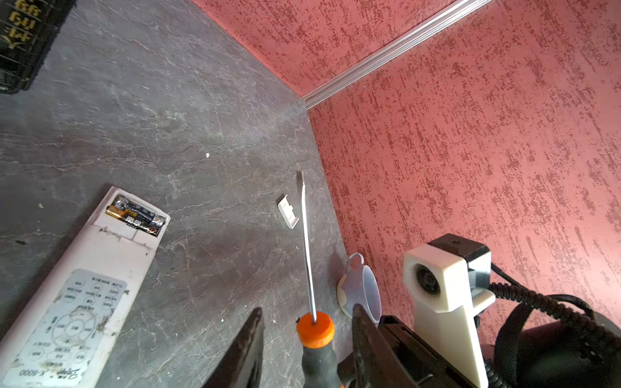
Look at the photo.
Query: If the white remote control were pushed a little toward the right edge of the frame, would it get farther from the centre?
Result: No
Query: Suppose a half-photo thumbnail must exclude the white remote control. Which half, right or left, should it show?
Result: Right
